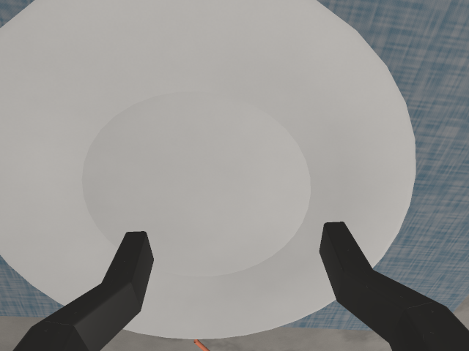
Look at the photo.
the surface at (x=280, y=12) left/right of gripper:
right
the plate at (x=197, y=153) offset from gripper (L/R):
left by 21 mm
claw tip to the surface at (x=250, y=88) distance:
78 mm
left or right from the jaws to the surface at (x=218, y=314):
left
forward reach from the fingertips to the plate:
52 mm
